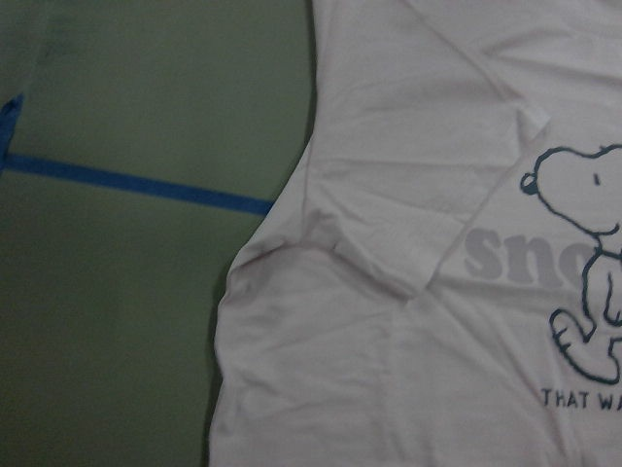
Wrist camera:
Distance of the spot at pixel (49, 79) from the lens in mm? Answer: approx. 265 mm
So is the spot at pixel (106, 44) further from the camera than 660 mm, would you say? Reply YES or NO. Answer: NO
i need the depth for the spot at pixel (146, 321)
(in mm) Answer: approx. 252 mm
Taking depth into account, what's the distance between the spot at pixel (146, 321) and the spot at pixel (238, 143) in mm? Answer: approx. 118 mm
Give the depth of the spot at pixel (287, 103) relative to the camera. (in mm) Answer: approx. 290 mm
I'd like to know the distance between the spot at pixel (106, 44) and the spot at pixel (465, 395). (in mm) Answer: approx. 306 mm
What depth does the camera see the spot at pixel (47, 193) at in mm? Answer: approx. 254 mm
